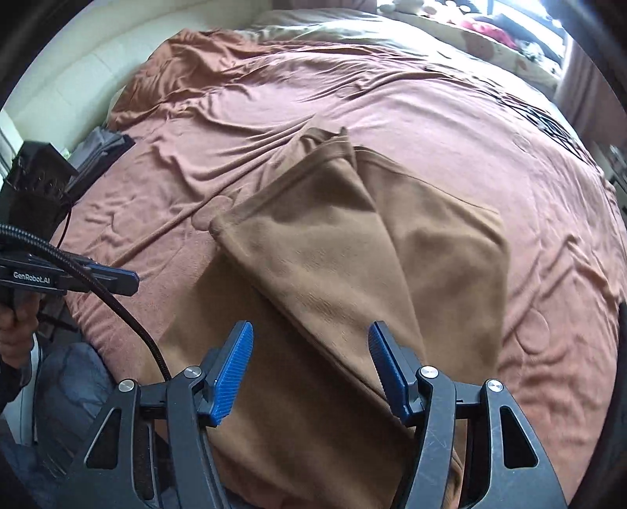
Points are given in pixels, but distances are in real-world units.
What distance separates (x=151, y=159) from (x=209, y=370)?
0.47m

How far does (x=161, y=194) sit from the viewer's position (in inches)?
12.72

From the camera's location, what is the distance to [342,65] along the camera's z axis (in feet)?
1.52

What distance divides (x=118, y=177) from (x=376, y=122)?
0.50 metres

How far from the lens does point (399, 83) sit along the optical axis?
407mm

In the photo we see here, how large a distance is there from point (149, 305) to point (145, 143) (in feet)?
1.32

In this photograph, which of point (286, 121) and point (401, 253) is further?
point (286, 121)

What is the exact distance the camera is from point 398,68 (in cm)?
44.5

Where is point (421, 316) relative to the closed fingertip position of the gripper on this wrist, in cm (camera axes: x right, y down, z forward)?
(9.1, 0.7, 6.2)

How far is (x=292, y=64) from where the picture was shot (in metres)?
0.49

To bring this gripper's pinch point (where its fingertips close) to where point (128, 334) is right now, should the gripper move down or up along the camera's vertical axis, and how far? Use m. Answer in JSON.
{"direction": "down", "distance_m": 0.044}

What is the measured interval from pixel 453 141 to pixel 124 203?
1.800 ft

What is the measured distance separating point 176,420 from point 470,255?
0.818 ft

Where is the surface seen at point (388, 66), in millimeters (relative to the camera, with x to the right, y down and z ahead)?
(197, -498, 460)

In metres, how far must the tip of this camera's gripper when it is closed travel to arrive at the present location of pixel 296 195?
0.14

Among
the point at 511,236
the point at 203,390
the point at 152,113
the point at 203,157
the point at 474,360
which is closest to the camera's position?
the point at 203,390

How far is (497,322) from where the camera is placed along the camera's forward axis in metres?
0.17

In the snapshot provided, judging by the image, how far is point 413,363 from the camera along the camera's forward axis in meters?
0.08

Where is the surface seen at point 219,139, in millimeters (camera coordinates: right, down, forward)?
(-156, -214, 372)

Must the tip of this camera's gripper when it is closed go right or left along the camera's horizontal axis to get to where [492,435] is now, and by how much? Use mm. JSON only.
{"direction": "right", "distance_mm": 51}

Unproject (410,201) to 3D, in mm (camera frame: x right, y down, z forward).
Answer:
(103, -65, 239)

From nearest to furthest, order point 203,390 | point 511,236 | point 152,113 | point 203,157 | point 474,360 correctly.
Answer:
1. point 203,390
2. point 474,360
3. point 511,236
4. point 203,157
5. point 152,113

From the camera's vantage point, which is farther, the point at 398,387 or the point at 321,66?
the point at 321,66

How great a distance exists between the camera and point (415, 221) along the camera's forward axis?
0.746 ft

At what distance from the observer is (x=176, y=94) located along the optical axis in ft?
1.69

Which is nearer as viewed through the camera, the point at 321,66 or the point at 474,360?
the point at 474,360

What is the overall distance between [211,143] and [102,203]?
0.808ft
